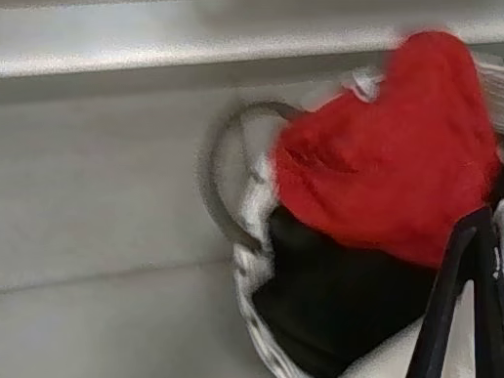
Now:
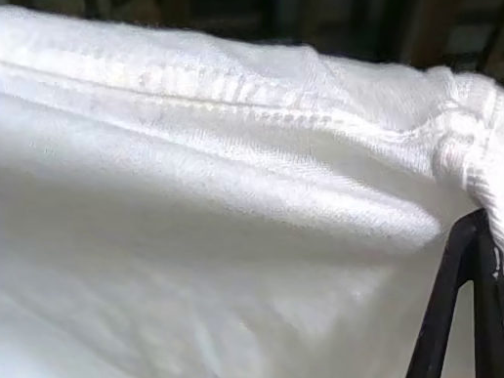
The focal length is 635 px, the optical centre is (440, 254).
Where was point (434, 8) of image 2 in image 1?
out of view
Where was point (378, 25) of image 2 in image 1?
out of view
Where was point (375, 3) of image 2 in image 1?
out of view
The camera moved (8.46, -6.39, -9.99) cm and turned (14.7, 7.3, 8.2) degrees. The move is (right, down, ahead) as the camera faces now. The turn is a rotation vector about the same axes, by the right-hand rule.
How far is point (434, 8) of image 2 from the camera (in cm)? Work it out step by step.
Same point in image 1: out of view, so can't triangulate
Depth ≈ 76.5 cm
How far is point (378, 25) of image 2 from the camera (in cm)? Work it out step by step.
Same point in image 1: out of view, so can't triangulate
Depth ≈ 80.4 cm
